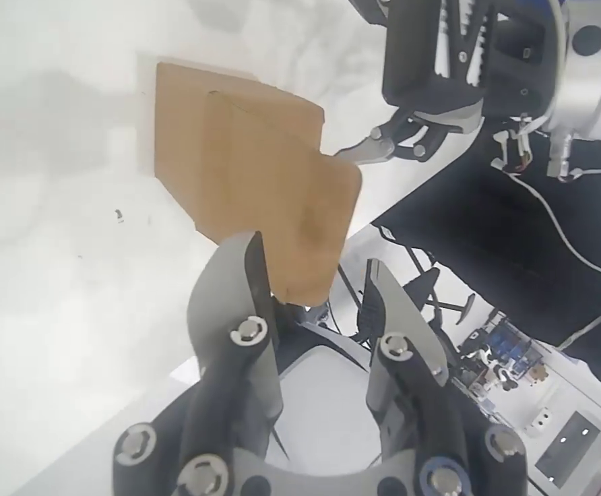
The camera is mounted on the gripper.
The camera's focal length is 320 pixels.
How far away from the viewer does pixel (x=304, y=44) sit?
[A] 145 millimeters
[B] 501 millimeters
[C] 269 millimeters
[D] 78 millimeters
[C] 269 millimeters
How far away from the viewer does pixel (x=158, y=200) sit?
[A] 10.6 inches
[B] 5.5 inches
[A] 10.6 inches
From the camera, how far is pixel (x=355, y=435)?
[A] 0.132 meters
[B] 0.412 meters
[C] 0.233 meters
[B] 0.412 meters
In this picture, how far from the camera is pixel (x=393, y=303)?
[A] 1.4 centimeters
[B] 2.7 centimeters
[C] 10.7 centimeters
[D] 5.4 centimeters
[C] 10.7 centimeters
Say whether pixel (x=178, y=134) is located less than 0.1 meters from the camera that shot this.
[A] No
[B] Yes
[A] No
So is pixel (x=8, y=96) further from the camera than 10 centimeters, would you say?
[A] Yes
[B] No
[A] Yes
